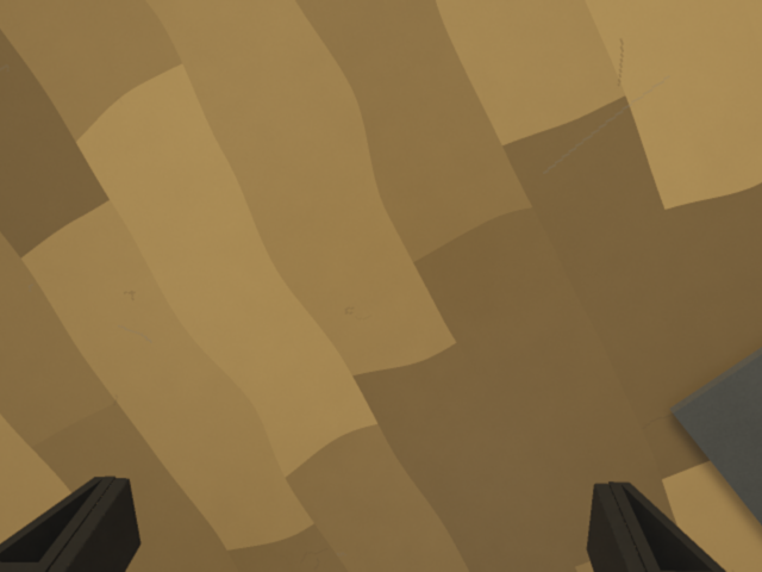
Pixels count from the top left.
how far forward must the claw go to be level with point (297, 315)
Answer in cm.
Estimated 6.2 centimeters.
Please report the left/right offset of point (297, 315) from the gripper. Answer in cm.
That's 2.2 centimeters left.
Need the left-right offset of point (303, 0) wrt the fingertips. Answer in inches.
Roughly 0.6 inches left for point (303, 0).
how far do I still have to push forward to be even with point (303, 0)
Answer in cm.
Point (303, 0) is 6.5 centimeters ahead.
